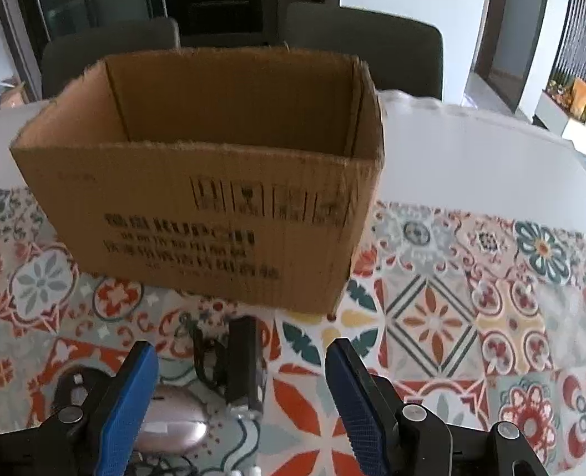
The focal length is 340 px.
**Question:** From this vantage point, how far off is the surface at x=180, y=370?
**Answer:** Depth: 22.6 cm.

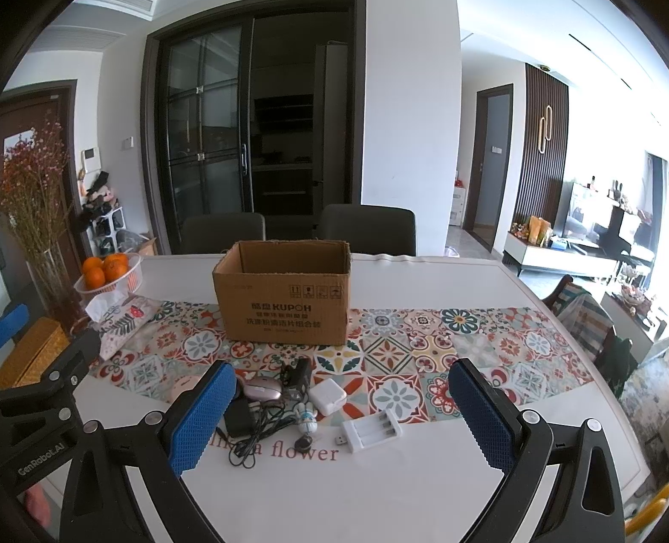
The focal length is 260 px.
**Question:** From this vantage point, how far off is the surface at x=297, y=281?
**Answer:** Depth: 39.8 cm.

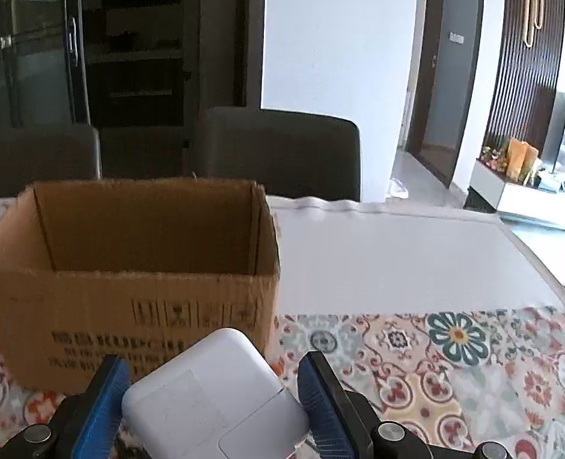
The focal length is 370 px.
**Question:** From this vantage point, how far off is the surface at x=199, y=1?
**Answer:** Depth: 133.4 cm.

